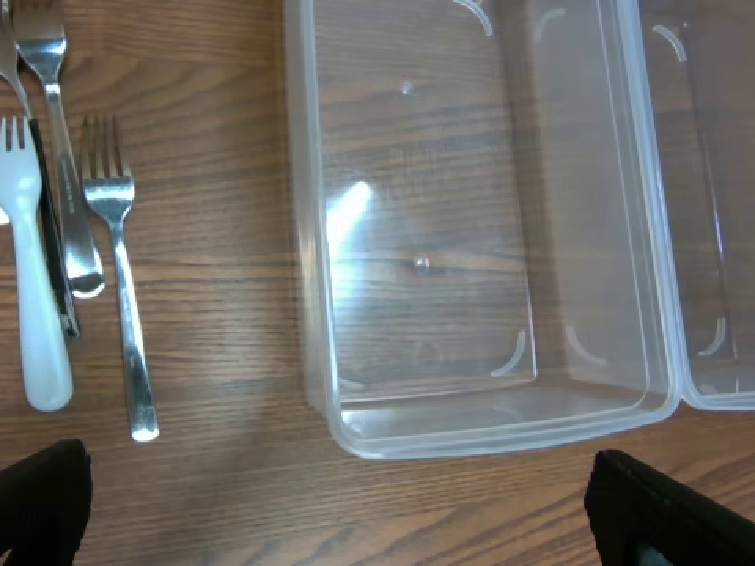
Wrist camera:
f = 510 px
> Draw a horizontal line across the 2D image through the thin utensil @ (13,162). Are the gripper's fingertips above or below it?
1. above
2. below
2
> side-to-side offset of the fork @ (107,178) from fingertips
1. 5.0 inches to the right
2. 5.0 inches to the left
2
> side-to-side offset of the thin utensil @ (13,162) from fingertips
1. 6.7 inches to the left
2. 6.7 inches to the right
1
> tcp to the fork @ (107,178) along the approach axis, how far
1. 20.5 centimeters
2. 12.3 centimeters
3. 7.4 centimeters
1
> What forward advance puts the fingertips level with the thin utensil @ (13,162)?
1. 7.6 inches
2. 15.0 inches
1
